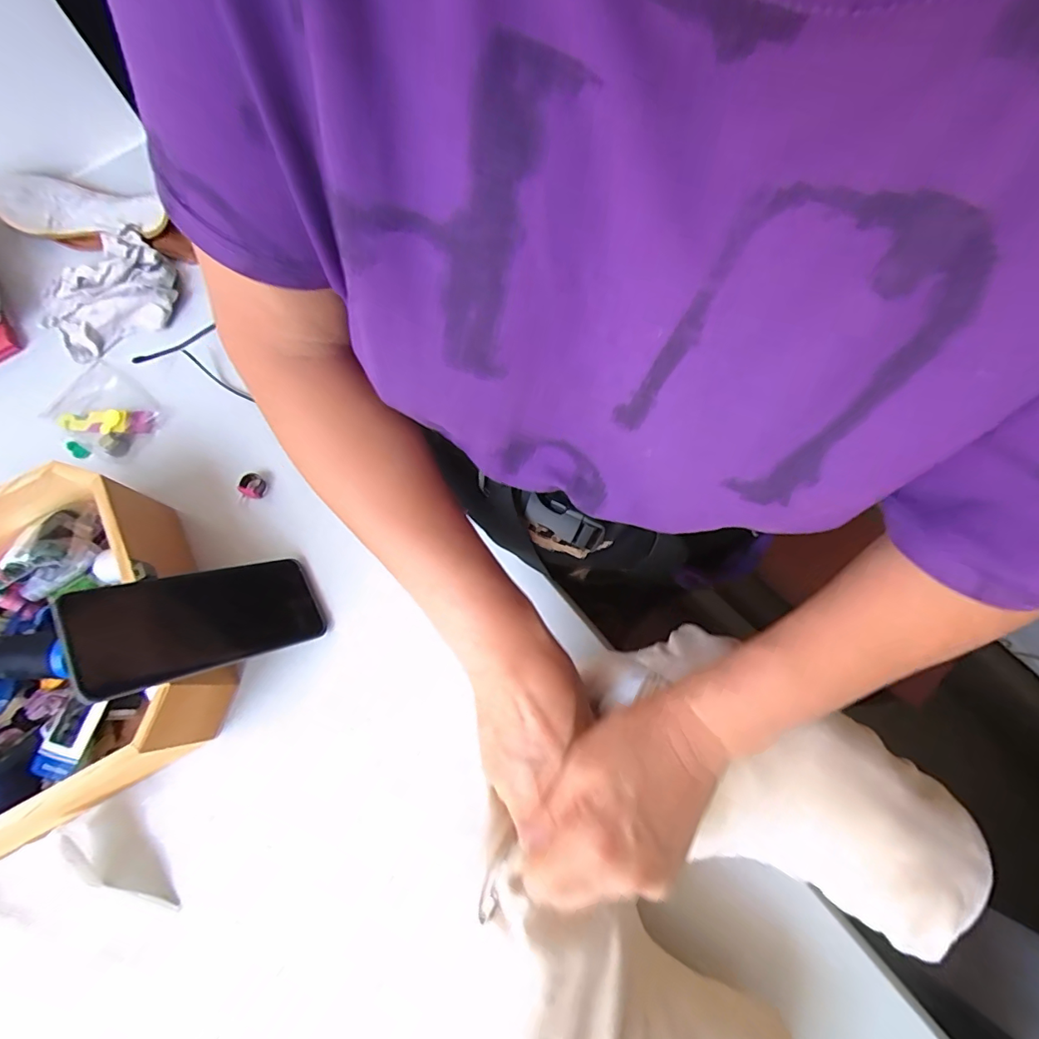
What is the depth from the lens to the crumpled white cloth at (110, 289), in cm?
53.8
